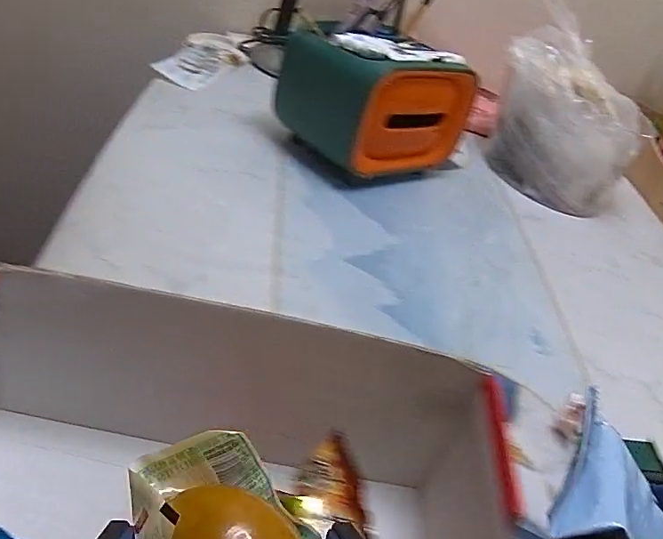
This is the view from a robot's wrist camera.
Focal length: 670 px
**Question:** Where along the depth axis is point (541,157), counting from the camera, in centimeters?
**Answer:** The depth is 83.6cm.

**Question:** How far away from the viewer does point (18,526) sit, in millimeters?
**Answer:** Looks like 307mm.

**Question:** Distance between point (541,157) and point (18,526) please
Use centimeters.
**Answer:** Roughly 74.7cm in a straight line.

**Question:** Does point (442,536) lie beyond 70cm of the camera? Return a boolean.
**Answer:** false

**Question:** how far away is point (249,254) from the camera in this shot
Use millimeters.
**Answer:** Its depth is about 569mm.

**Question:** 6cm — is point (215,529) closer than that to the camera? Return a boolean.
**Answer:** false

